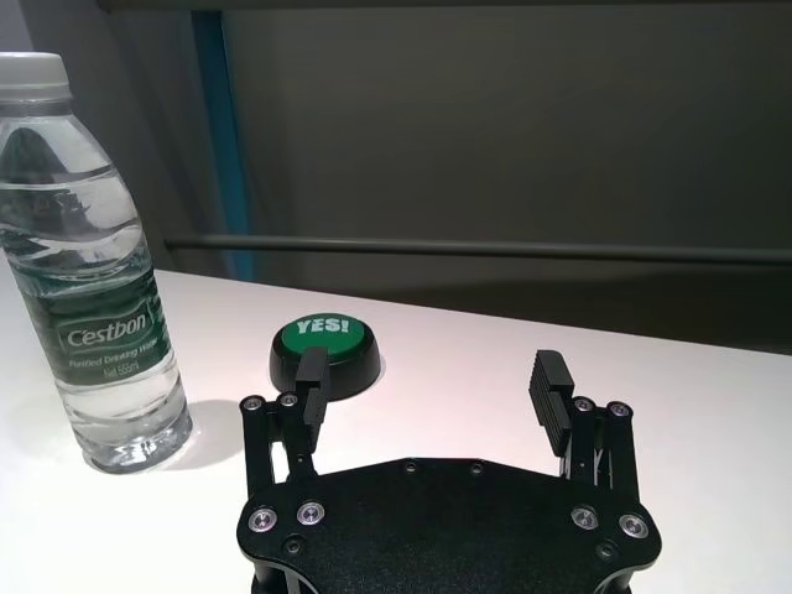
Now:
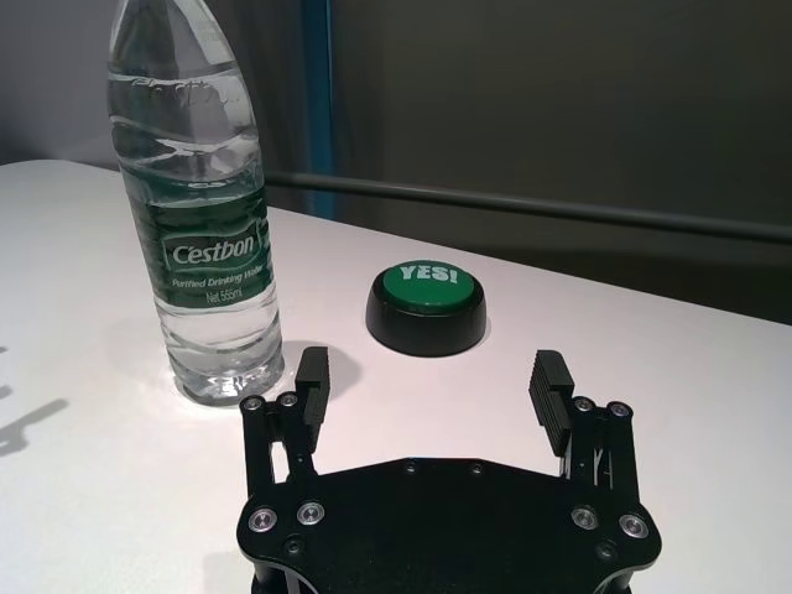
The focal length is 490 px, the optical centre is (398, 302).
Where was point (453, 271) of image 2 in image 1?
[344, 321]
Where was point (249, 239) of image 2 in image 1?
[141, 317]
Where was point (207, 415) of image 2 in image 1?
[119, 481]
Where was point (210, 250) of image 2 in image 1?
[104, 331]
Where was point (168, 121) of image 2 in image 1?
[50, 225]
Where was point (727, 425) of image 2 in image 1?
hidden
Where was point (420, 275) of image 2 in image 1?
[314, 328]
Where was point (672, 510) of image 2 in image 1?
hidden
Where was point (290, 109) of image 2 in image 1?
[199, 174]
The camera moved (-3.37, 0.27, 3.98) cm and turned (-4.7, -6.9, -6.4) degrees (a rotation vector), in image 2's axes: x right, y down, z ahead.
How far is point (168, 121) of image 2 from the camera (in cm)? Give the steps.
Same point in image 1: (50, 225)
Lens distortion: small
Corrected for the turn = (50, 225) rotated by (4.7, 6.9, 6.4) degrees = (139, 157)
Parallax in y = 157 - 121 = 36 px
Pixels from centre = 157 - 302 = -145 px
Depth = (focal length * move down - pixels from centre * move ahead) / parallax = (490 * 0.27 - (-145) * 3.98) / 36 = (132.3 - (-577.1)) / 36 = 709.4 / 36 = 19.7 cm
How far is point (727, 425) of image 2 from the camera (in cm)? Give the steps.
Same point in image 1: hidden, so can't triangulate
Depth by eye ≈ 28.7 cm
